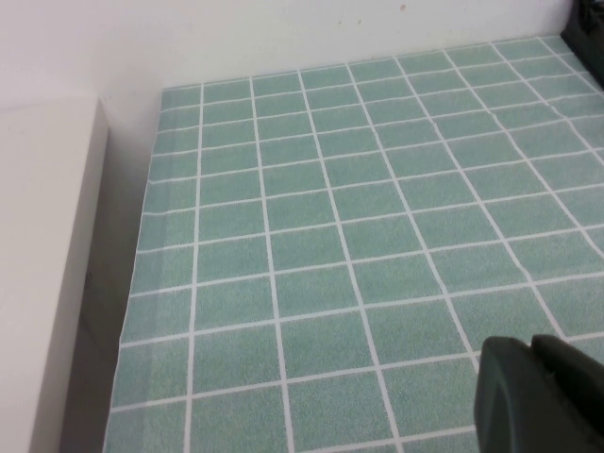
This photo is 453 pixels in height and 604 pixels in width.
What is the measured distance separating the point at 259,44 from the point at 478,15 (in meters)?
0.218

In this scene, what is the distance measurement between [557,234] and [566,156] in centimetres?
9.4

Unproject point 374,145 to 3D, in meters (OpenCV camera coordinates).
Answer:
(0.057, -0.071, 0.470)

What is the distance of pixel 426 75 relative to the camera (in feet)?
1.817

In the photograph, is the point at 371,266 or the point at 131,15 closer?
the point at 371,266

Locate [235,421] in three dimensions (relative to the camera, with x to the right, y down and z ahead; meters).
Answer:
(-0.034, 0.093, 0.285)

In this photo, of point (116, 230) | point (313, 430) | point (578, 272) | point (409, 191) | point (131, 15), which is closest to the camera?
point (313, 430)

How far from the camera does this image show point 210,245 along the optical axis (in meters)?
0.394

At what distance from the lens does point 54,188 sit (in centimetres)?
44.7

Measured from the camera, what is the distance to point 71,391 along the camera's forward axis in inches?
13.64

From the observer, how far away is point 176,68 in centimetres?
56.5

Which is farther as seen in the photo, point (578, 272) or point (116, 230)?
point (116, 230)

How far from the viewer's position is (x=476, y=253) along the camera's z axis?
361 mm

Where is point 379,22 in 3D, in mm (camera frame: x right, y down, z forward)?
(73, -205, 562)

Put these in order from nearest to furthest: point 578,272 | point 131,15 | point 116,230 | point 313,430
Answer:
point 313,430 → point 578,272 → point 131,15 → point 116,230

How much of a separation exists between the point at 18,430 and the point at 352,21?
0.448 metres

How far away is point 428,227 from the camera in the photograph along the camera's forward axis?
383mm

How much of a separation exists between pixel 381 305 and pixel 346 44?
330 mm

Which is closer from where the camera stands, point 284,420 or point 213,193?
point 284,420

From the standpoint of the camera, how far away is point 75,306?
14.89 inches

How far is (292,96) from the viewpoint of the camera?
0.549 meters

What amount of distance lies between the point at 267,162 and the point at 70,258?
0.167 metres

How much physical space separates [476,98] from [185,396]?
1.198 feet
